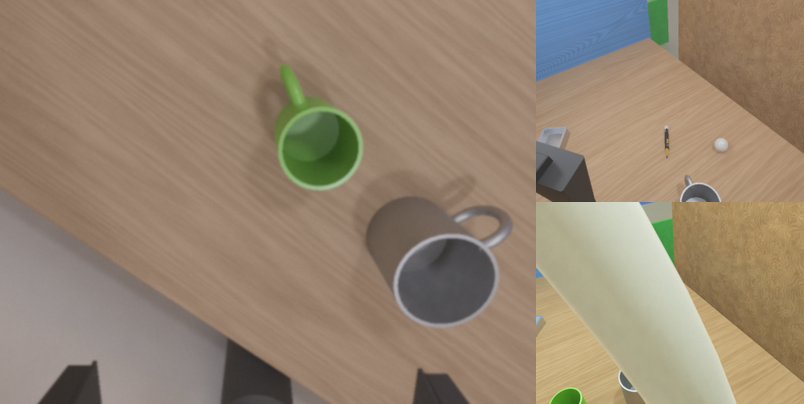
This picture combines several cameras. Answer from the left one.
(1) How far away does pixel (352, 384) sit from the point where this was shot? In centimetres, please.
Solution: 51.6 centimetres
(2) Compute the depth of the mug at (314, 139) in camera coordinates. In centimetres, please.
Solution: 41.6 centimetres
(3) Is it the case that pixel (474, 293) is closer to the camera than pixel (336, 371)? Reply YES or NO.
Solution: YES
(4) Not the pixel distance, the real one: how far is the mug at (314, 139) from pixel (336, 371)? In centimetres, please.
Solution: 27.4 centimetres
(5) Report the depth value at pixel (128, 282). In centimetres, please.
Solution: 60.1 centimetres
